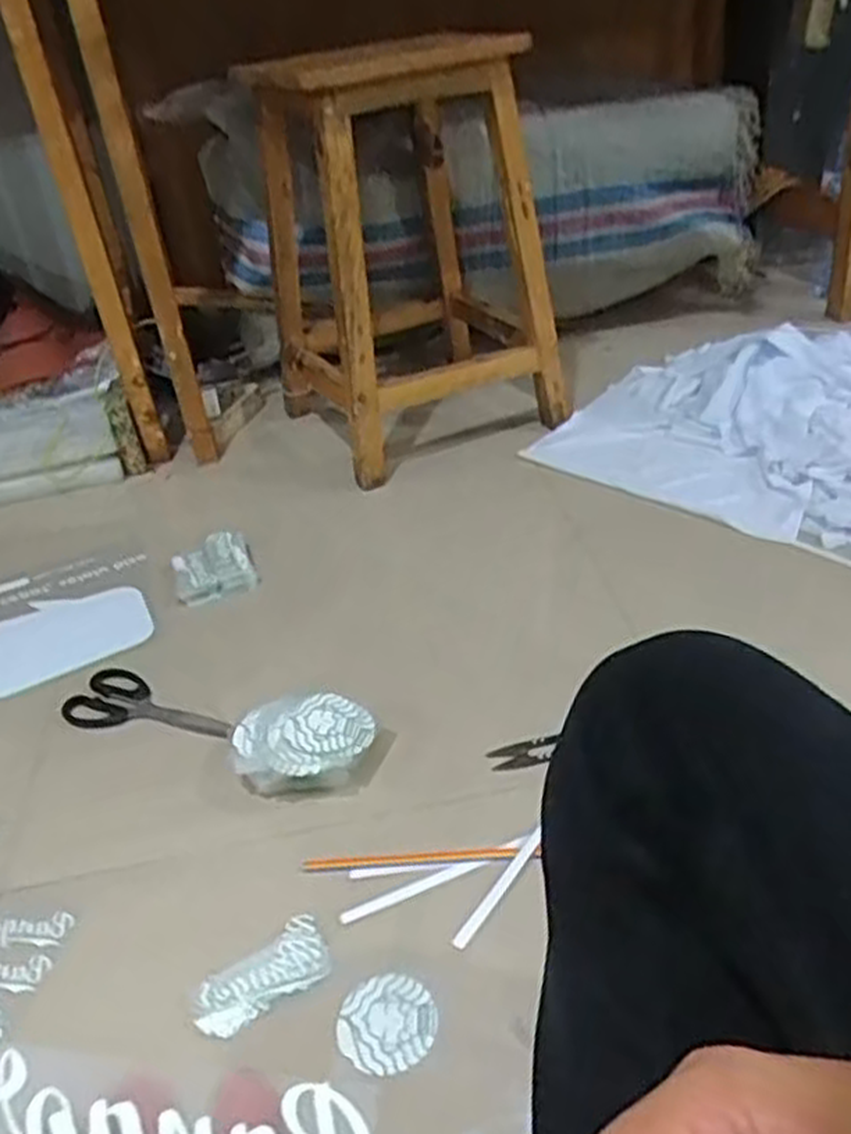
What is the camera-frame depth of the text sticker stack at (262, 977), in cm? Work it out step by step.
Edges: (195, 1027), (323, 936)
Actual size parallel to the image plane: about 11.3 cm
Size in pixels = sqrt((323 - 195)^2 + (1027 - 936)^2) = 157 px
Focal length: about 910 px
Distance = focal length * actual size / size in pixels = 910 * 11.3 / 157 = 65.5 cm
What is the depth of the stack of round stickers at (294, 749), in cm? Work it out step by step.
Edges: (231, 751), (377, 732)
Actual size parallel to the image plane: about 13.2 cm
Size in pixels = sqrt((377 - 231)^2 + (751 - 732)^2) = 147 px
Distance = focal length * actual size / size in pixels = 910 * 13.2 / 147 = 81.7 cm
